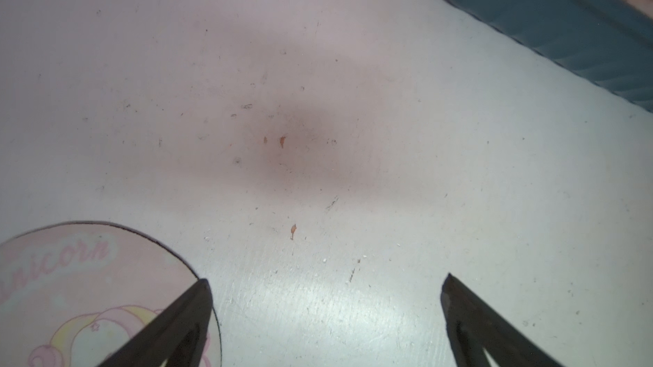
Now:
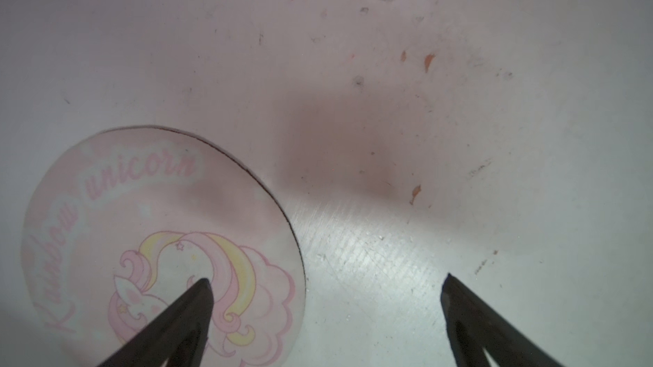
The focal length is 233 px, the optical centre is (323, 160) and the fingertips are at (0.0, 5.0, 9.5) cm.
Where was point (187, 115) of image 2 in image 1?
[100, 208]
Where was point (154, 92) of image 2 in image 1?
[69, 194]
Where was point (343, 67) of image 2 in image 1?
[224, 153]
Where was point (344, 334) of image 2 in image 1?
out of view
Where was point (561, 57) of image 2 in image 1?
[361, 127]
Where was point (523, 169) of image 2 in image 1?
[359, 198]
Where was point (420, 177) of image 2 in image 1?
[294, 218]
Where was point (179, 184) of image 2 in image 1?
[93, 268]
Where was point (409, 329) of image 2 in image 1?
[312, 344]
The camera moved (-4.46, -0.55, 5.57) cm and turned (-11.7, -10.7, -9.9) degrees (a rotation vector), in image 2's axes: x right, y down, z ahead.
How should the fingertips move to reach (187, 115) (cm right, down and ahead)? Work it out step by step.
In image 1: (100, 208)
Lens distortion: small
Without the rotation = (100, 208) rotated by (11.7, 10.7, 9.9) degrees = (172, 127)
Disparity in x = 172 − 187 = -15 px
Pixels from centre = 172 − 323 = -151 px
Depth = (focal length × move right − pixels from centre × move ahead) / disparity = (233 × (-4.46) − (-151) × 5.57) / (-15) = (-1039.18 − (-841.07)) / (-15) = -198.11 / (-15) = 13.2 cm
Right of the camera ≈ -7.7 cm
Down from the camera ≈ -2.4 cm
Offset = (right, down, depth) − fingertips = (-7.7, -2.4, 13.2) − (0.0, 5.0, 9.5) = (-7.7, -7.4, 3.7) cm
Between the fingers? no
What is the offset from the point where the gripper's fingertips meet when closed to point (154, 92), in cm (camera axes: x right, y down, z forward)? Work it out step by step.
In image 1: (69, 194)
Lens distortion: small, but non-square pixels can throw off triangulation
Estimated depth ≈ 12.6 cm
Right of the camera ≈ -9.2 cm
Down from the camera ≈ -3.4 cm
Offset = (right, down, depth) − fingertips = (-9.2, -3.4, 12.6) − (0.0, 5.0, 9.5) = (-9.2, -8.4, 3.1) cm
Between the fingers? no
